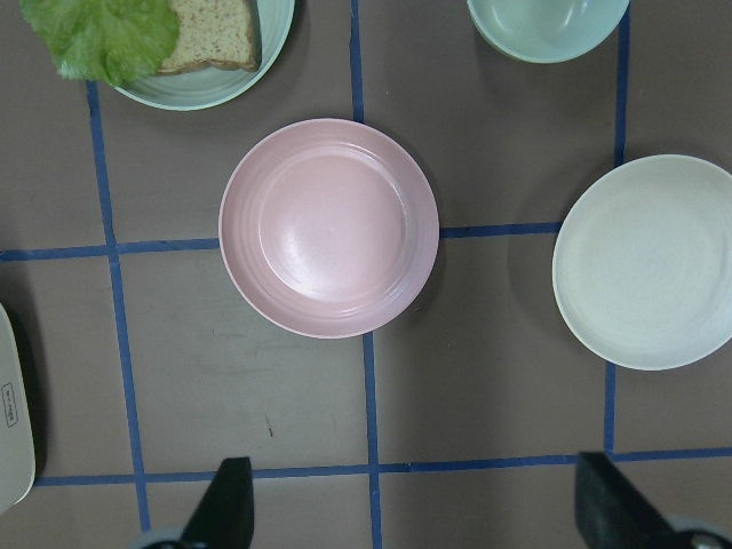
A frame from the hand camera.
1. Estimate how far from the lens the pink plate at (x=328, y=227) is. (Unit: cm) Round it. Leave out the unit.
51
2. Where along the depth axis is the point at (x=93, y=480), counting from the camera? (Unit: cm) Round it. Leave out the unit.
55
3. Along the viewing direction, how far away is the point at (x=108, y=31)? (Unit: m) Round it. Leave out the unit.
0.46
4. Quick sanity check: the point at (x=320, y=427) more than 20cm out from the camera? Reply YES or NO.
YES.
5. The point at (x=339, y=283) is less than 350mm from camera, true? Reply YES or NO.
NO.
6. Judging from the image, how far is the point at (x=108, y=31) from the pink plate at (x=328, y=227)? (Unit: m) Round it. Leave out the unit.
0.25
